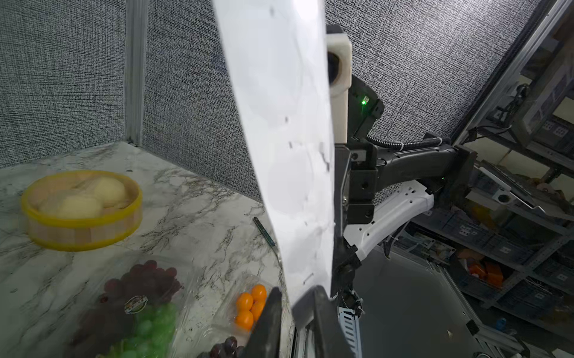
Of the sheet located at (279, 124) and pixel (529, 15), the shallower in depth is the sheet located at (279, 124).
The camera sees pixel (397, 198) at a depth of 416 mm.
For pixel (417, 284) versus pixel (263, 192), closer to the camera is pixel (263, 192).
